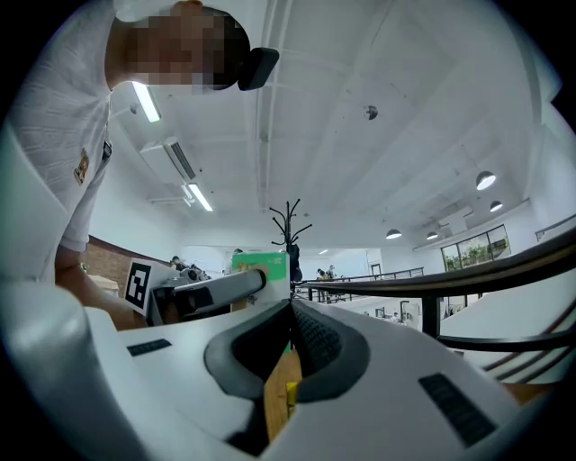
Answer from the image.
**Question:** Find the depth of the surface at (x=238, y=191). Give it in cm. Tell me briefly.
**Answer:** 437 cm or so.

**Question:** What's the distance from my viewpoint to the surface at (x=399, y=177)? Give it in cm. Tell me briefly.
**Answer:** Roughly 368 cm.

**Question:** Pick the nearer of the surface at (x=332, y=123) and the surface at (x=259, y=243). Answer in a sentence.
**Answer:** The surface at (x=332, y=123) is closer to the camera.

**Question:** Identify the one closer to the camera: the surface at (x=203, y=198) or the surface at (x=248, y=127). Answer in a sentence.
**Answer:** The surface at (x=248, y=127) is the nearer one.

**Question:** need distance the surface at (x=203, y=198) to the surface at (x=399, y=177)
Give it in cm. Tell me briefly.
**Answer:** Looks like 628 cm.

